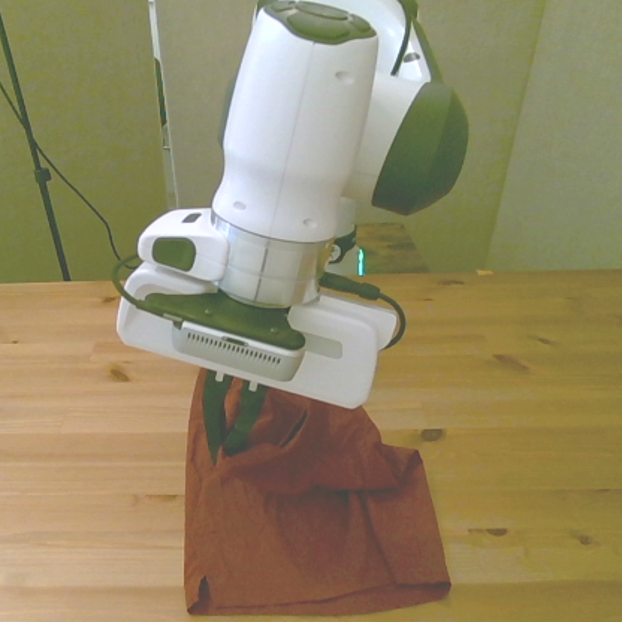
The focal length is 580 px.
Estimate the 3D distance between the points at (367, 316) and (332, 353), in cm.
3.7
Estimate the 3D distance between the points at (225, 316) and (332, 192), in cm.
12.2
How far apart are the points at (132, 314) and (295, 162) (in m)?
0.18
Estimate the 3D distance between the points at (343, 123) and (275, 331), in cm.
15.5
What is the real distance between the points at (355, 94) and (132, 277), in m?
0.20
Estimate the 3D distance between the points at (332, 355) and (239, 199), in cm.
13.4
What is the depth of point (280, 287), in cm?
39.0
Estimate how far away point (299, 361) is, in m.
0.43
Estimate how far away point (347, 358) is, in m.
0.42
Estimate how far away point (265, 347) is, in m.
0.44
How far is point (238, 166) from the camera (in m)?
0.37
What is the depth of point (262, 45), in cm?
33.8
